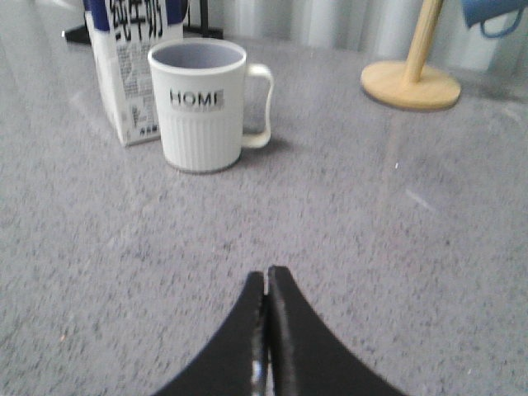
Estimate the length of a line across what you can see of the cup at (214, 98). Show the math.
Actual size ≈ 11.2 cm
Edges: (205, 38), (226, 166)
Size in the image = √((226 - 205)² + (166 - 38)²) = 130 px
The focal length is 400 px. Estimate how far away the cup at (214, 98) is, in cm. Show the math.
Depth = focal length · actual size / size in the image = 400 · 11.2 / 130 = 34.5 cm
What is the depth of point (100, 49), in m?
0.34
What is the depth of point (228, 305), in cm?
24.9
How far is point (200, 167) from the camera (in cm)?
36.0
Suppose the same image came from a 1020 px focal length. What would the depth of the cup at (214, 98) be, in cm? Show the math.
Depth = focal length · actual size / size in the image = 1020 · 11.2 / 130 = 87.9 cm
